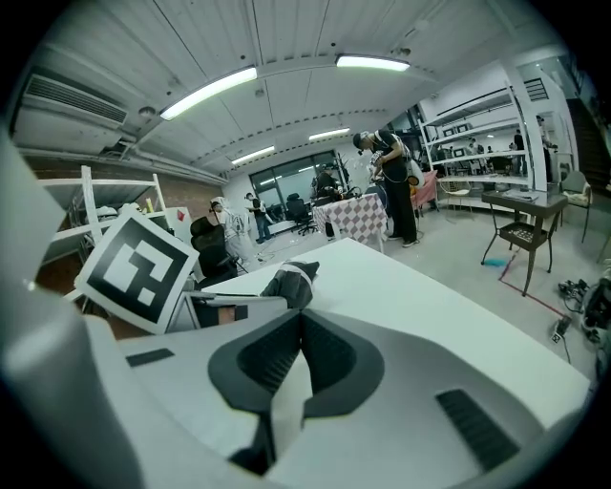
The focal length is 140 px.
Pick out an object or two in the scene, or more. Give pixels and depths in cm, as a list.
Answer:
- umbrella [291, 284]: 18.5 cm

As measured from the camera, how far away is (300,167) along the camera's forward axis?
459.4cm

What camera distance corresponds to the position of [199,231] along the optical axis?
5.095 feet

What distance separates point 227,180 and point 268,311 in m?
5.480

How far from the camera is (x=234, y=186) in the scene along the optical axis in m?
4.514

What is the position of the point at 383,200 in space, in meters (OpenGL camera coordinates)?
(1.381, 0.722, -2.311)

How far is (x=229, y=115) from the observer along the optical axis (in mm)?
1949

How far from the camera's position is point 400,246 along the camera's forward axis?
5.795 ft

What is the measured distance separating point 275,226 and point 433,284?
4.988 meters

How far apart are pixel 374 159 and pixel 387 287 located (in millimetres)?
1913

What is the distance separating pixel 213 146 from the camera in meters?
2.746

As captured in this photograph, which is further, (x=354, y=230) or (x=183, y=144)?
(x=183, y=144)

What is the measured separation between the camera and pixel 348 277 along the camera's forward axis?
29.5 cm

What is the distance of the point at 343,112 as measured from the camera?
298.7 centimetres

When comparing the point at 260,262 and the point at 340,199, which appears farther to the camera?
the point at 260,262

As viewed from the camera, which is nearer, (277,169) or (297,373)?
(297,373)

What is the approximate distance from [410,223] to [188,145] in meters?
4.292

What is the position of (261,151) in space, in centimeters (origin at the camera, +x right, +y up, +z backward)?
(-115.4, 236.3, -336.0)
